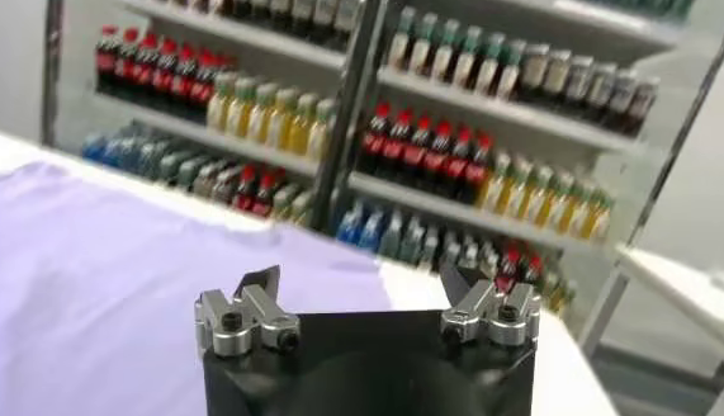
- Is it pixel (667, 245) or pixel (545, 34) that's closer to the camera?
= pixel (545, 34)
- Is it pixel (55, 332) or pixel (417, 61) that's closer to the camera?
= pixel (55, 332)
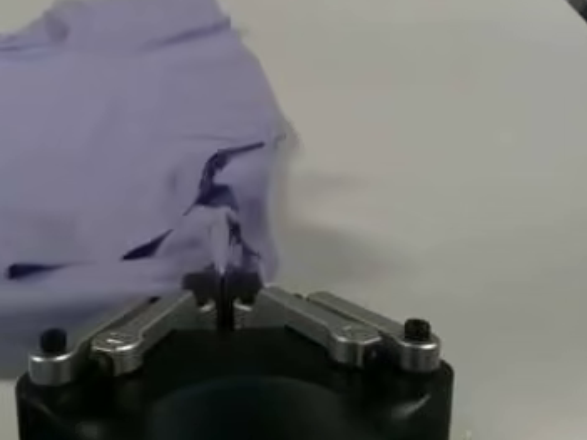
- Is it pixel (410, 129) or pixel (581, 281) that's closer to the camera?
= pixel (581, 281)
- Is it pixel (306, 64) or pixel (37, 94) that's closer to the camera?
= pixel (37, 94)
